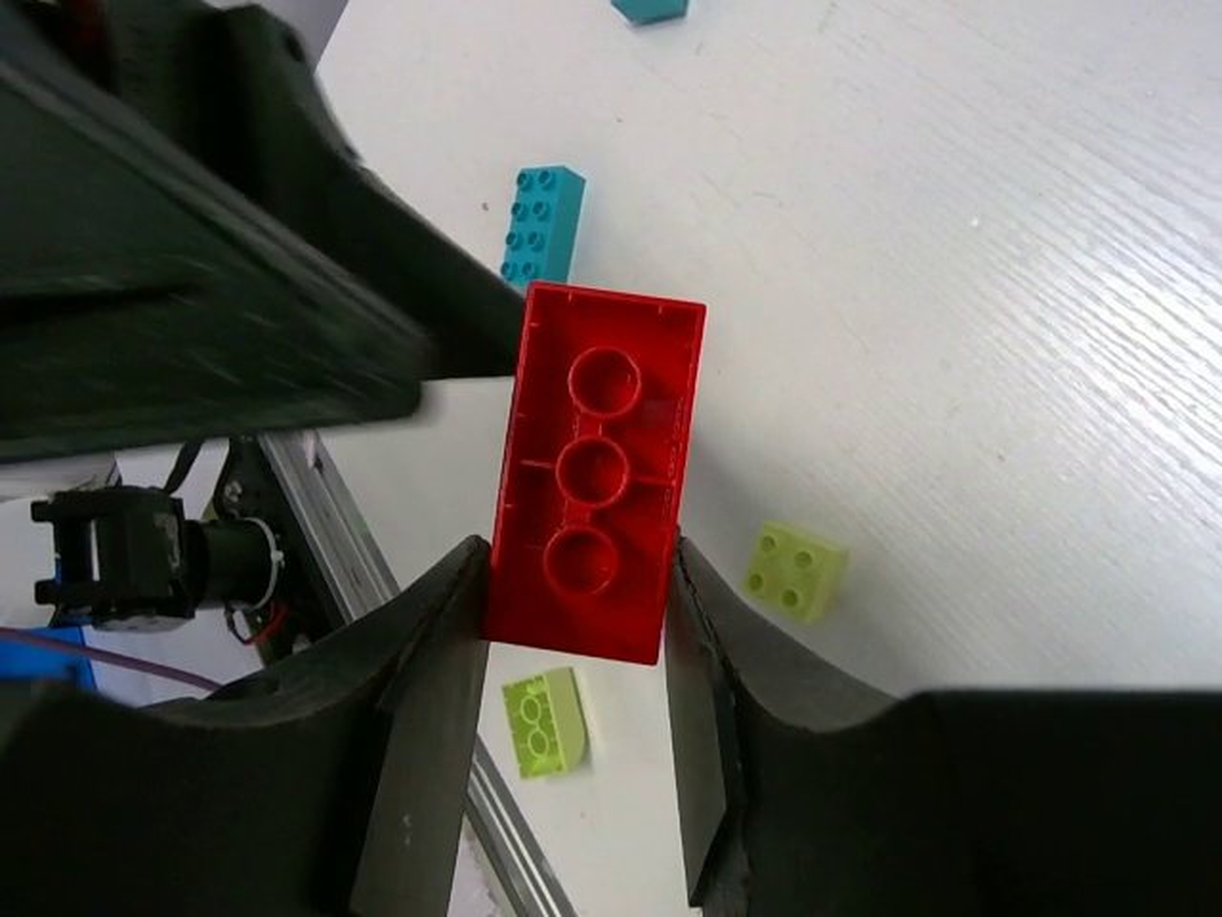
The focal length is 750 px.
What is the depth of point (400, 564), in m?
0.471
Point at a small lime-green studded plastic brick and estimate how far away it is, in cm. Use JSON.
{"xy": [541, 705], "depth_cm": 36.7}
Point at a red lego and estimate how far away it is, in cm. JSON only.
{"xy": [604, 392], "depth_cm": 13.3}
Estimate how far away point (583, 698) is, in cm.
37.6
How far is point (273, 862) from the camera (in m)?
0.057
